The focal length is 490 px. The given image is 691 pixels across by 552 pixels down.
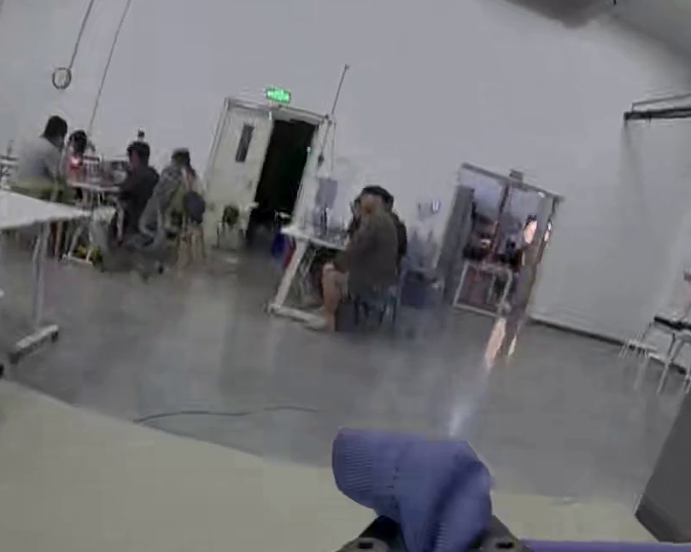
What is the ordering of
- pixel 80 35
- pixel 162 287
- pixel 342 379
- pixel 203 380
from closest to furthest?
pixel 203 380 → pixel 342 379 → pixel 162 287 → pixel 80 35

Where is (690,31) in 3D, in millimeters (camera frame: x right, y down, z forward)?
(5180, -3994, 5681)

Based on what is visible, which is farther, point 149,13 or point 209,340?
point 149,13

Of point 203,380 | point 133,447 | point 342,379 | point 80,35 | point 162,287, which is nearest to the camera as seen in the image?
point 133,447

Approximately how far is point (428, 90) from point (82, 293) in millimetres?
5271

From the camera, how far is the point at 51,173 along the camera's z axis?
4.040m

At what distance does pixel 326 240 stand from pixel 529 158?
4183 millimetres

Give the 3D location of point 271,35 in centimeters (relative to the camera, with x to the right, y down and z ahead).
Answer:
(-115.0, -341.6, 642.7)

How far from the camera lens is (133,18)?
625.4 cm

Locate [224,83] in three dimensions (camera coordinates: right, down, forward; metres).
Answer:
(-1.783, -2.727, 6.529)

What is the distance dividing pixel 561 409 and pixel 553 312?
3.952 m

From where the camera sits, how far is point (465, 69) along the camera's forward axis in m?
6.593

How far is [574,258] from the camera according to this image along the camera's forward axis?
715.5cm

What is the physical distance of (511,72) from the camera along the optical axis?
660.6 cm

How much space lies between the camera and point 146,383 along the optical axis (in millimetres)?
2451

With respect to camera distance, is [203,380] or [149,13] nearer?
[203,380]

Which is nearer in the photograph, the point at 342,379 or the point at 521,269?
the point at 342,379

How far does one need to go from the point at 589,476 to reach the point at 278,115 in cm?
592.5

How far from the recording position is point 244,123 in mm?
6670

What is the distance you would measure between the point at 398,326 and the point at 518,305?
120.64 inches

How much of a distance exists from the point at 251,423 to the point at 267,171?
5107 mm

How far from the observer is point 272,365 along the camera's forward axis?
3202 mm

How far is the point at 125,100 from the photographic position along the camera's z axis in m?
6.480
